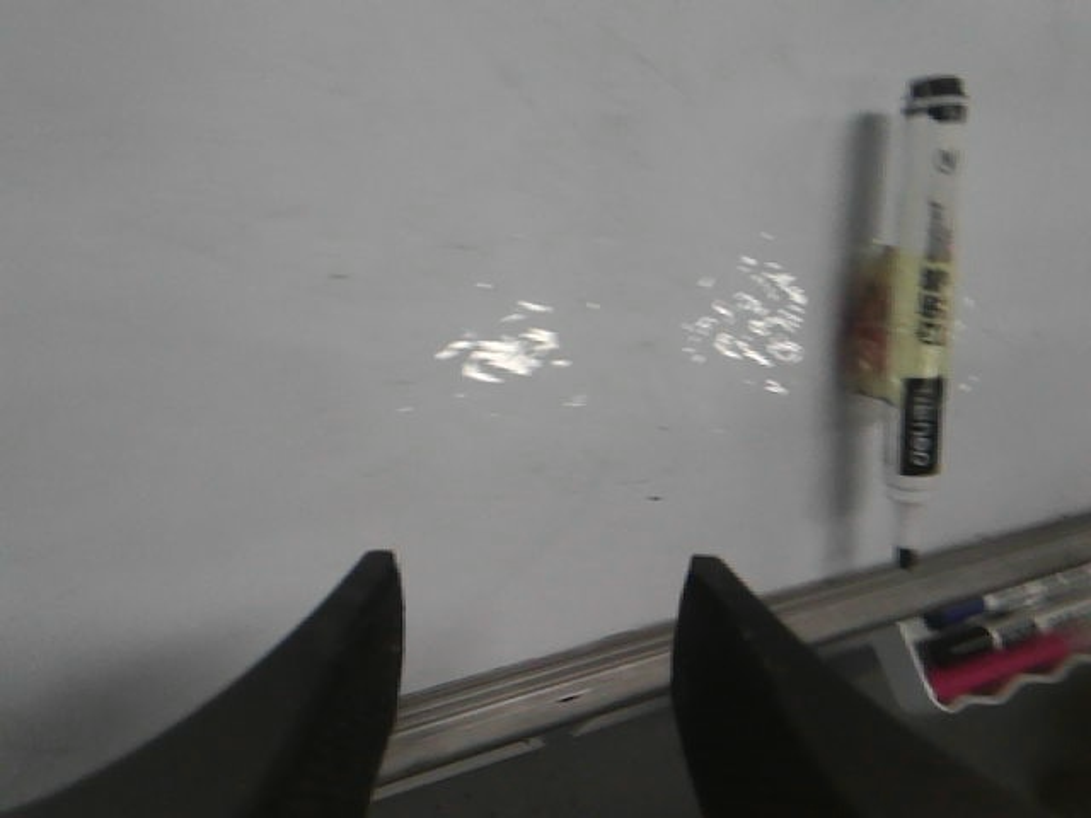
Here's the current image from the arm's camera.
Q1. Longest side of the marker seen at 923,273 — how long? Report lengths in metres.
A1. 0.141

